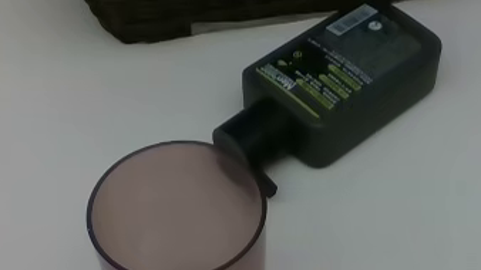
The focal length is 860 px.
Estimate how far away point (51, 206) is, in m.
0.456
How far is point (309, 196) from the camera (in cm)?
46.1
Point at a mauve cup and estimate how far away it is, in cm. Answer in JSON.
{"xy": [178, 209], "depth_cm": 37.6}
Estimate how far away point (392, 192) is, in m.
0.463
